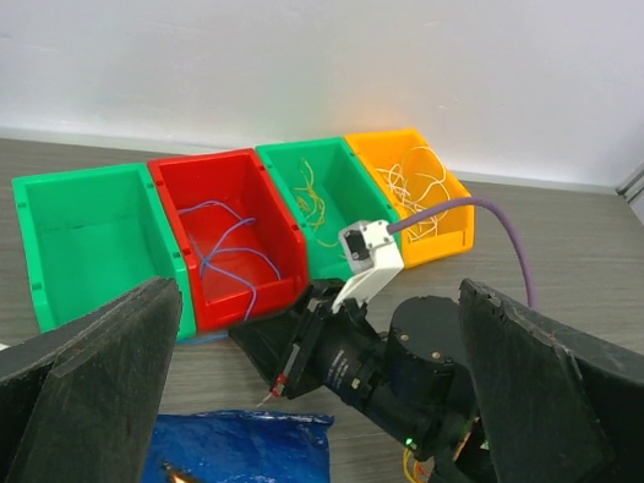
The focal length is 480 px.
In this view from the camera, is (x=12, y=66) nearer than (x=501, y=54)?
Yes

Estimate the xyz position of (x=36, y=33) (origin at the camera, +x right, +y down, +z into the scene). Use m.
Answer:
(-0.310, -0.226, 0.517)

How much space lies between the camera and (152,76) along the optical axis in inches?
22.70

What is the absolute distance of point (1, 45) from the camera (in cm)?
52.1

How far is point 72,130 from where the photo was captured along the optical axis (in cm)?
61.2

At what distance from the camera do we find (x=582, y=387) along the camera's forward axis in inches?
3.13

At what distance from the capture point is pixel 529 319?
0.11 metres

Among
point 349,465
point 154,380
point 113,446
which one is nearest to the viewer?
point 113,446

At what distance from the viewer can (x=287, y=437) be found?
41.5cm

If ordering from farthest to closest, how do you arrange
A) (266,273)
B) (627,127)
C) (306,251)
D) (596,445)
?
1. (627,127)
2. (266,273)
3. (306,251)
4. (596,445)

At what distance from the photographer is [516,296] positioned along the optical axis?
0.62 meters

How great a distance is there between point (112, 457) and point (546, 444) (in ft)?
0.29

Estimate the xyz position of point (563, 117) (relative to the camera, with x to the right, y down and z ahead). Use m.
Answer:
(0.373, -0.191, 0.727)

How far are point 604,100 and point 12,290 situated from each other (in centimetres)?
80.8

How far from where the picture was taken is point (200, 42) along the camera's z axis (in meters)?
0.55

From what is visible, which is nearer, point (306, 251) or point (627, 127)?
point (306, 251)

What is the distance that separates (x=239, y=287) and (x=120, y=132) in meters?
0.28

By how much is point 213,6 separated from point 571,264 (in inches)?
23.10

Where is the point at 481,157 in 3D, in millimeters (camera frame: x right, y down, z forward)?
(258, -137, 770)

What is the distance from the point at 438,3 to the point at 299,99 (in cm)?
20.7

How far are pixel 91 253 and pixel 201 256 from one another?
0.11 m

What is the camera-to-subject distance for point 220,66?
58.0 cm

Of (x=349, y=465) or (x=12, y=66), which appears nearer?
(x=349, y=465)
